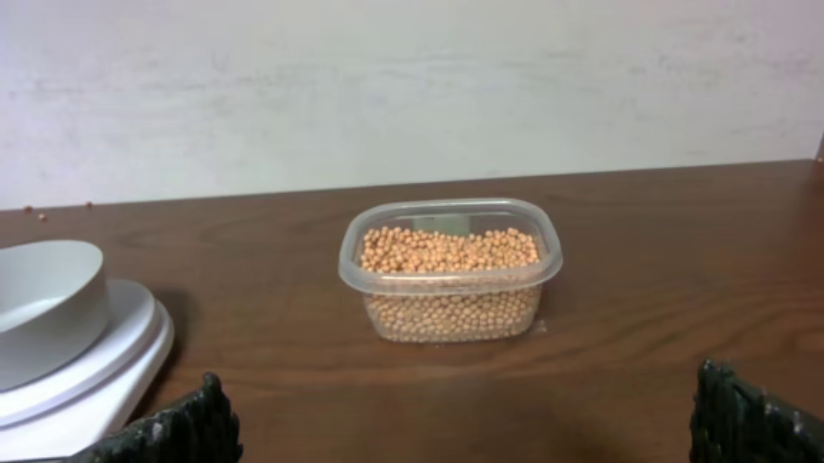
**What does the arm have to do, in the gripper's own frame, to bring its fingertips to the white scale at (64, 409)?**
Using the gripper's own axes, the move from the fingertips to the white scale at (64, 409) is 237 millimetres left, 131 millimetres down and 142 millimetres forward.

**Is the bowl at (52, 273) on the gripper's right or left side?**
Relative to my fingers, the bowl at (52, 273) is on my left.

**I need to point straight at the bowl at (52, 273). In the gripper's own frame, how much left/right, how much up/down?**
The in-plane displacement from the gripper axis to the bowl at (52, 273) amounts to 295 millimetres left and 81 millimetres down.

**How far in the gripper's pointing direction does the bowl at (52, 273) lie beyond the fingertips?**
Along the gripper's pointing direction, the bowl at (52, 273) lies ahead of the fingertips by 226 millimetres.

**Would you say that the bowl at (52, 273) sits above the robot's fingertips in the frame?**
Yes.

